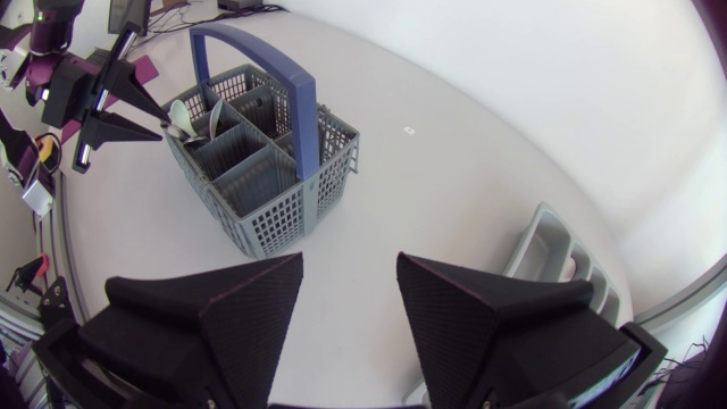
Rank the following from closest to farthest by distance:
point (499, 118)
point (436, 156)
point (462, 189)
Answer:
point (462, 189), point (436, 156), point (499, 118)

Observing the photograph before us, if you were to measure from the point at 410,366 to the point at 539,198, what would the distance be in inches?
15.87

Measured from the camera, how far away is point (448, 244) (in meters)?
0.336

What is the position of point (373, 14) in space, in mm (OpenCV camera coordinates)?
(59, -525, 635)

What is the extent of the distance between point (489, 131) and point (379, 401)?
0.548 metres

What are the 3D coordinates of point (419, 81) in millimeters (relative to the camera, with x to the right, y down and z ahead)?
(166, -274, 588)

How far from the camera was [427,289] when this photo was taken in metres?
0.081

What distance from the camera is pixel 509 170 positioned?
1.474 ft

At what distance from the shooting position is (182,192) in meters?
0.319

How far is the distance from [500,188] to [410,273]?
1.331 feet

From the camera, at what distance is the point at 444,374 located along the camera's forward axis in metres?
0.064

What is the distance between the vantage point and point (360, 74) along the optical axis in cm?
56.2

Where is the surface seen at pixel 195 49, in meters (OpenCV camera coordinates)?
(-0.189, -0.170, 0.233)

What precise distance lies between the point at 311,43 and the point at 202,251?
0.615 m

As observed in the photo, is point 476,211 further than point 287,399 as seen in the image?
Yes

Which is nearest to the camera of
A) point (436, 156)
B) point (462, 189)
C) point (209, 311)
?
point (209, 311)

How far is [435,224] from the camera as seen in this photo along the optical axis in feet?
1.155

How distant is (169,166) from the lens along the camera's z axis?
340mm

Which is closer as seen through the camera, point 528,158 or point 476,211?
point 476,211

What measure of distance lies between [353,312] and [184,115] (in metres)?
0.293

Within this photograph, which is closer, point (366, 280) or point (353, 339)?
point (353, 339)

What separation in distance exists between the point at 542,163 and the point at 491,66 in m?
0.263

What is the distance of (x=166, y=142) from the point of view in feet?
1.203
